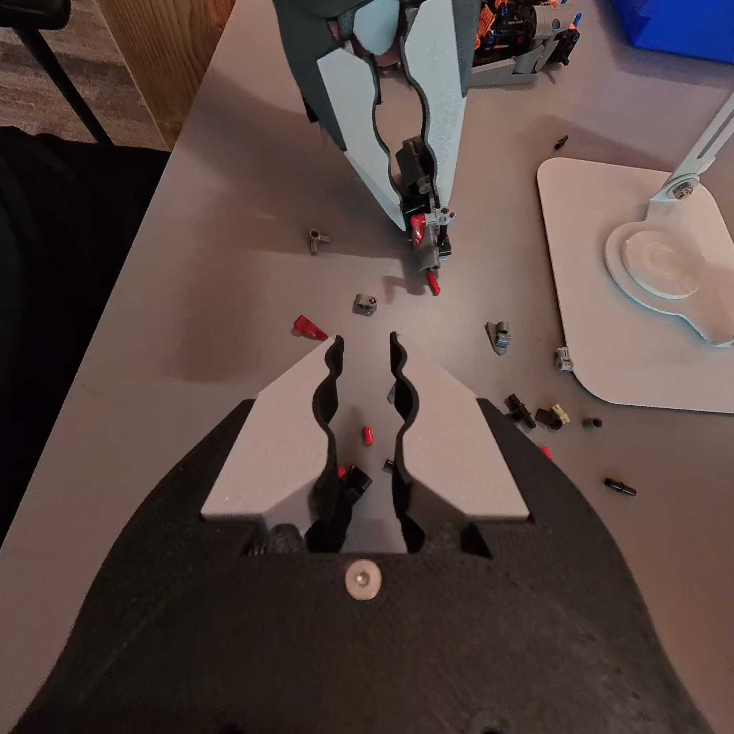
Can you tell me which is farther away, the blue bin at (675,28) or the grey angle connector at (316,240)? the blue bin
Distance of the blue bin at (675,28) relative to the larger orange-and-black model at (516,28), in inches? 8.0 inches
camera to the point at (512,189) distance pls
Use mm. 264 millimetres
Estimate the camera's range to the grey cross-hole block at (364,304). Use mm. 205 millimetres
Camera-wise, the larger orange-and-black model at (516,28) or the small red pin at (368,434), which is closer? the small red pin
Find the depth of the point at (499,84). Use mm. 311 millimetres
